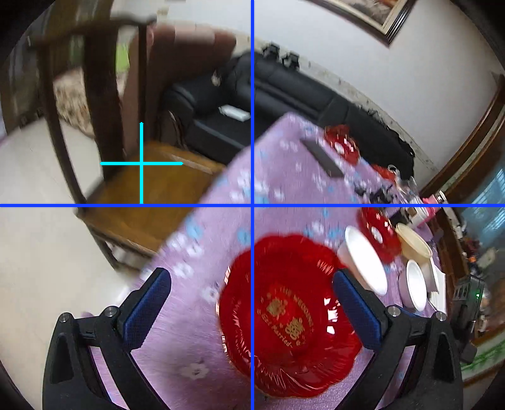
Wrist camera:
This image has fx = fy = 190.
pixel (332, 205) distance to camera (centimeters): 40
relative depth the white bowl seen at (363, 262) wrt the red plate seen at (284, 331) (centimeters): 11
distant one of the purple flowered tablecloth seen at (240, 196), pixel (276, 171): pixel (276, 171)
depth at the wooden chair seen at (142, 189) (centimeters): 54
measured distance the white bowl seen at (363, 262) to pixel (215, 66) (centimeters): 162
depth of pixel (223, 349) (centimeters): 16
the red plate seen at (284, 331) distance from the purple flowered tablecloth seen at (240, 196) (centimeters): 20
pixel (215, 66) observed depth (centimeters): 120
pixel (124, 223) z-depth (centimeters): 46
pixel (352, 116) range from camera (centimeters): 123
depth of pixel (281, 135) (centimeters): 48
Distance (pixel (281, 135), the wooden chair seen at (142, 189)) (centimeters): 45
